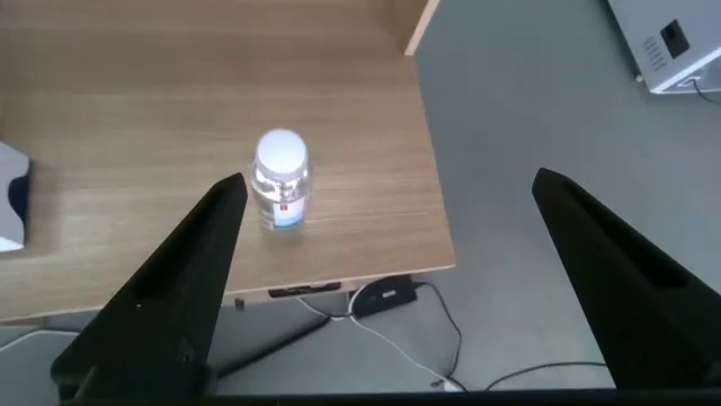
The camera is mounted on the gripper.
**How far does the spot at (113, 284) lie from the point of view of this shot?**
0.40 m

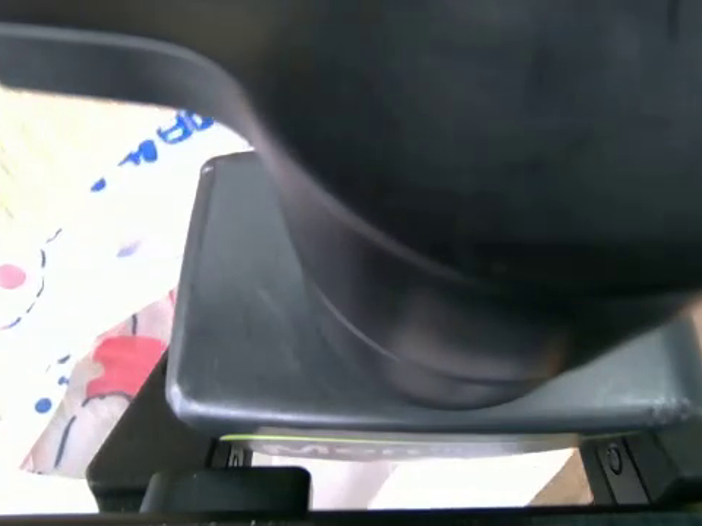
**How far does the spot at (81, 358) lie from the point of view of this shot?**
0.21 m

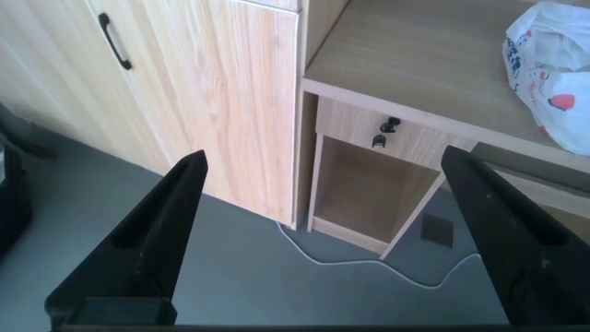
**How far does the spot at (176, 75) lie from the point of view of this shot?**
0.62 m

